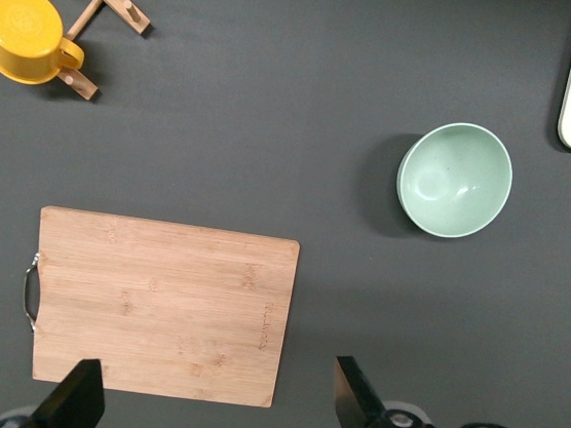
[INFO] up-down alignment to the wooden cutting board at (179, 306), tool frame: 6.6 centimeters down
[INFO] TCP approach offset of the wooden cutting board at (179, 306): 35.6 centimeters
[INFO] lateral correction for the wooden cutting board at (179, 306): left
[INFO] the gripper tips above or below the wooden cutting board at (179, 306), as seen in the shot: below
